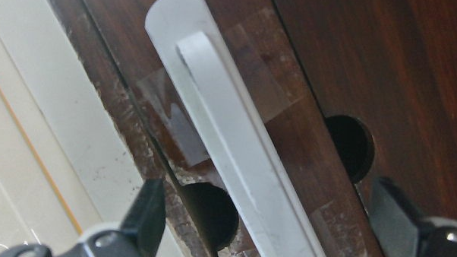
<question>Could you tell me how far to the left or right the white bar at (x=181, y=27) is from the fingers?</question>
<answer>38 mm to the left</answer>
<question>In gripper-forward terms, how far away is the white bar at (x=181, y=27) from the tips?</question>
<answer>Approx. 14 mm</answer>
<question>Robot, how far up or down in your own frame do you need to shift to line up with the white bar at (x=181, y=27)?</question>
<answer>66 mm up</answer>
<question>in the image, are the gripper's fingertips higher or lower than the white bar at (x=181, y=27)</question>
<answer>Lower</answer>
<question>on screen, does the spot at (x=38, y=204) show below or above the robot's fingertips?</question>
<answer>Below</answer>
